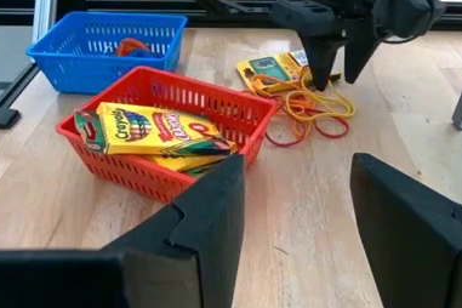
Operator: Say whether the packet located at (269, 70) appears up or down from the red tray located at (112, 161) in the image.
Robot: up
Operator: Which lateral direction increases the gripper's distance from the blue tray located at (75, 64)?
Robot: right
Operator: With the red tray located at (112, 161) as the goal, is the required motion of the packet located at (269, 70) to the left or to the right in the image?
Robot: left
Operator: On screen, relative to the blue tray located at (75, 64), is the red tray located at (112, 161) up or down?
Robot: down
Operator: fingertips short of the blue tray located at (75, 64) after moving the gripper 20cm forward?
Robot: yes
